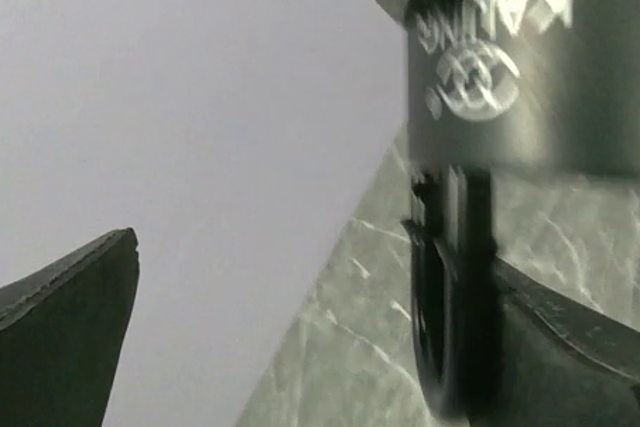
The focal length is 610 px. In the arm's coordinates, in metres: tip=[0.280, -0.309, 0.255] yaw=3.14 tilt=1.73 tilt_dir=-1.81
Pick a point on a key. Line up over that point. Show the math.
Key: pixel (451, 310)
Spot straight below the gripper: right of the image
Error right in the image ≈ 0.034 m (measured parallel to the ground, though from here the point appears left of the landing spot)
Error up in the image ≈ -0.040 m
Image right, in the arm's axes = (cos(yaw), sin(yaw)) = (cos(3.14), sin(3.14)) = (-1.000, 0.002)
Image up, in the arm's axes = (-sin(yaw), cos(yaw)) = (-0.002, -1.000)
Move = error right · image right + error up · image up = 0.034 · (-1.000, 0.002) + (-0.040) · (-0.002, -1.000) = (-0.034, 0.040) m
Target = tip + move = (0.280, -0.309) + (-0.034, 0.040) = (0.246, -0.269) m
Distance to move = √((-0.034)² + 0.040²) = 0.052 m
Lined up already (within 0.02 m)? 0.052 ≥ 0.02, so no
